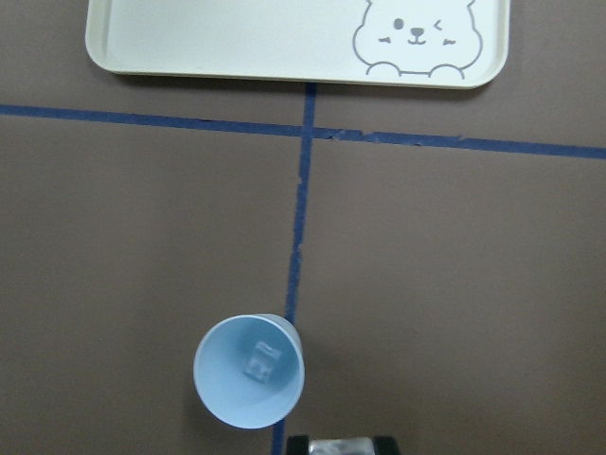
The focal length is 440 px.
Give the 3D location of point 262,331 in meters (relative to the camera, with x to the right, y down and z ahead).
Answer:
(-0.036, 0.091, 0.378)

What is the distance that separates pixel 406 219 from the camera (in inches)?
15.01

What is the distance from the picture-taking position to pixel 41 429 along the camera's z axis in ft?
1.31

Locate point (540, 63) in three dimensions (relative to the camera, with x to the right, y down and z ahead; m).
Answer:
(0.205, -0.142, 0.380)

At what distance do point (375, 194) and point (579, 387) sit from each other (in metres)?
0.23

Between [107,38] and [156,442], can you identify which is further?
[107,38]

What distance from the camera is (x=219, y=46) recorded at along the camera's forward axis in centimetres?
40.6

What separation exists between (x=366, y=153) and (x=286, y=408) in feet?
0.72

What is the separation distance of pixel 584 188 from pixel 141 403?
1.404 ft

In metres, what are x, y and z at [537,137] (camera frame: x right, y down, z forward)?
(0.200, -0.076, 0.376)

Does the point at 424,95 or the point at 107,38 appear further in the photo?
the point at 107,38

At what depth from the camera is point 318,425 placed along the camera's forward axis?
0.38m

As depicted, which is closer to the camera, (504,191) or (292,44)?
(504,191)

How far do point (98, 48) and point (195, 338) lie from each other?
11.27 inches

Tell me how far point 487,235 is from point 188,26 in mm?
331

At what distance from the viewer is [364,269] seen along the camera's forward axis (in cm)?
38.2

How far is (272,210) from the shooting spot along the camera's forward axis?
0.39 metres

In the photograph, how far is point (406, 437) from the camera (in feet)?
1.21

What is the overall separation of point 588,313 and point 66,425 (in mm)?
466

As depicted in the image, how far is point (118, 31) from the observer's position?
0.42 meters

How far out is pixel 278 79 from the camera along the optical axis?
393 mm
